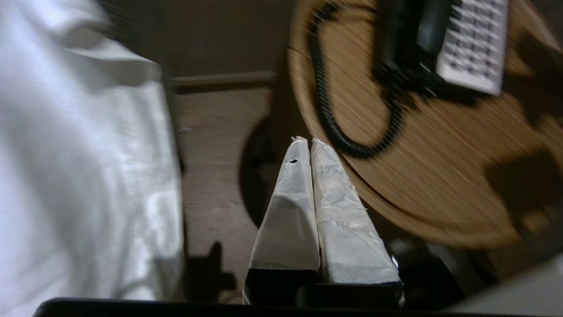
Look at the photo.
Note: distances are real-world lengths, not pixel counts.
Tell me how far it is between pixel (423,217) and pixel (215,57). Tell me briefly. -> Just about 61 cm.
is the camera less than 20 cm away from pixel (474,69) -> no
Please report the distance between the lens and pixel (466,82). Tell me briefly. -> It's 32 cm away.
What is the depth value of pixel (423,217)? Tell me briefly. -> It's about 32 cm away.
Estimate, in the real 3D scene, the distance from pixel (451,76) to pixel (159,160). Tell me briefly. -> About 32 cm, straight-line.
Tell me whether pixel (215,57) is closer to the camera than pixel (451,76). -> no
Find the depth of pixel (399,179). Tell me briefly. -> Around 32 cm.
